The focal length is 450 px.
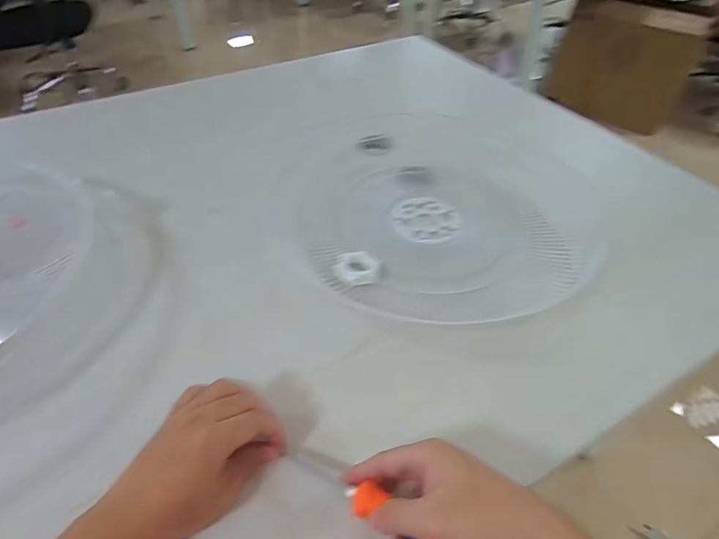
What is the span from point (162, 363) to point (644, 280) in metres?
0.601

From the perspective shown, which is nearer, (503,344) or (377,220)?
(503,344)

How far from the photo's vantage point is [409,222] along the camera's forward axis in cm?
64.6

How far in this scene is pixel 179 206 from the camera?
66.1 centimetres

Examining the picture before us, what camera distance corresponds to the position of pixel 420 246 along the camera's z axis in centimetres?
60.5

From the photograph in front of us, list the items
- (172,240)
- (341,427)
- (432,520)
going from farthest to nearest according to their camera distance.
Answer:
1. (172,240)
2. (341,427)
3. (432,520)

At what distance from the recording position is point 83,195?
1.979 feet

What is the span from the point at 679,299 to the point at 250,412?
1.757 ft

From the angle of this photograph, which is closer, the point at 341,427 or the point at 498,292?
the point at 341,427

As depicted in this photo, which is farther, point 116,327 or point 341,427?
point 116,327

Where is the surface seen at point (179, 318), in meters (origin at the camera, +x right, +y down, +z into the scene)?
(-0.214, 0.059, 0.535)

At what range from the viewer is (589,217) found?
25.23 inches

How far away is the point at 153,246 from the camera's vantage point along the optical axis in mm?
613

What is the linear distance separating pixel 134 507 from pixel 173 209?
44.1 cm

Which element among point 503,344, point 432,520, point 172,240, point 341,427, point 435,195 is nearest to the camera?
point 432,520

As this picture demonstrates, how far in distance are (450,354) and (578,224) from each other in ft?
1.024

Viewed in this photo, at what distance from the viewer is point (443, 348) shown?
47.9 centimetres

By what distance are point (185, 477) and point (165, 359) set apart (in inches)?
7.63

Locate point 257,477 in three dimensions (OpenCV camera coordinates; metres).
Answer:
(-0.087, 0.177, 0.383)

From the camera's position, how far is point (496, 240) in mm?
610

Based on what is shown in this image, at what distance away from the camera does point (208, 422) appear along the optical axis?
348 millimetres

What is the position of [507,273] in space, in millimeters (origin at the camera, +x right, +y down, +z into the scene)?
(188, 5, 569)

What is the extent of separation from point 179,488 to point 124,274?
332 mm
